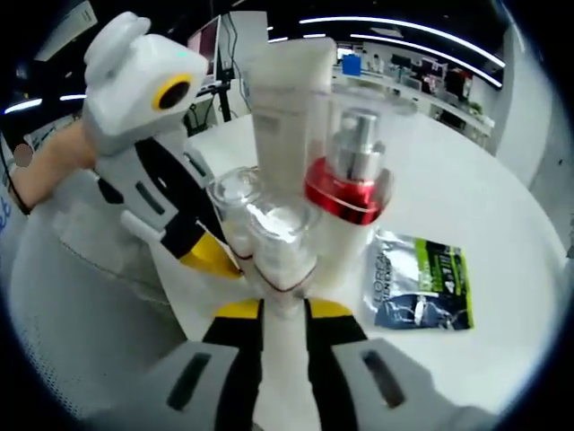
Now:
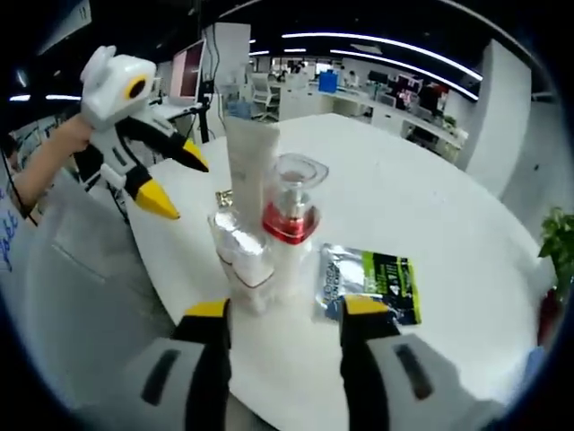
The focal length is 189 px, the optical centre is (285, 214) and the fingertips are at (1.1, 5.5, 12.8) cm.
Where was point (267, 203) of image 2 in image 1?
[315, 159]
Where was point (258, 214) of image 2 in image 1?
[300, 176]
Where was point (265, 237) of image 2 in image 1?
[308, 212]
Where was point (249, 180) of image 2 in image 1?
[287, 126]
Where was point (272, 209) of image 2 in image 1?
[323, 168]
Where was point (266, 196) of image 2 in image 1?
[314, 151]
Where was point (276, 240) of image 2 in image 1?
[327, 216]
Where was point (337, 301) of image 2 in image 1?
[389, 303]
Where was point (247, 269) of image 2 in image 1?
[278, 263]
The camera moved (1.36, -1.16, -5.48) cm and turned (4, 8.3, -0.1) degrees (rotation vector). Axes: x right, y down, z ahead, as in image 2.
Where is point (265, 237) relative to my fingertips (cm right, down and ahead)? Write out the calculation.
Match in image 1: (308, 212)
Lens distortion: small
Corrected for the turn = (308, 212) rotated by (-4, -8.3, 0.1) degrees = (281, 225)
Disparity in x = 281 - 265 = 16 px
Pixels from centre = 281 - 285 = -4 px
Depth = (focal length × move right - pixels from centre × move ahead) / disparity = (189 × 1.36 - (-4) × (-5.48)) / 16 = (257.04 - 21.92) / 16 = 235.12 / 16 = 14.7 cm
Right of the camera = (x - centre x) × depth / focal length = (265 - 285) × 14.7 / 189 = -1.6 cm
Down from the camera = (y - centre y) × depth / focal length = (237 - 214) × 14.7 / 189 = 1.8 cm
Offset = (right, down, depth) - fingertips = (-1.6, 1.8, 14.7) - (1.1, 5.5, 12.8) = (-2.7, -3.7, 1.9) cm
Between the fingers? no
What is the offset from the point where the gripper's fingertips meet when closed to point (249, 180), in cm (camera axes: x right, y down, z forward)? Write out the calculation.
Match in image 1: (287, 126)
Lens distortion: too large to triangulate
Depth ≈ 14.7 cm
Right of the camera ≈ -2.8 cm
Down from the camera ≈ -2.8 cm
Offset = (right, down, depth) - fingertips = (-2.8, -2.8, 14.7) - (1.1, 5.5, 12.8) = (-3.9, -8.3, 1.9) cm
Between the fingers? no
